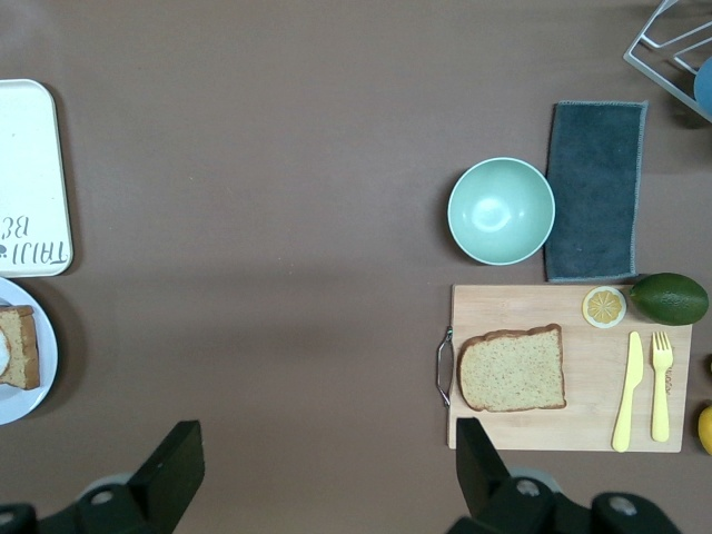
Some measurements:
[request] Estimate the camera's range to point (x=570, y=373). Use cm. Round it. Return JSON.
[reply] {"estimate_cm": 60}
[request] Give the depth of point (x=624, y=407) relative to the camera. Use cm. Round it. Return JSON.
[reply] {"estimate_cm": 60}
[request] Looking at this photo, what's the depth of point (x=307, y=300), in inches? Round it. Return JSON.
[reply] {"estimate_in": 24}
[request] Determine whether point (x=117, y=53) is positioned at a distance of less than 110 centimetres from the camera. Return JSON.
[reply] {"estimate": true}
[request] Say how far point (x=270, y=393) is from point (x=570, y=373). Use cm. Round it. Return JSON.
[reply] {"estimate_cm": 42}
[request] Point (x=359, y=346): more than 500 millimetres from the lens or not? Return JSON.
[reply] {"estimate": true}
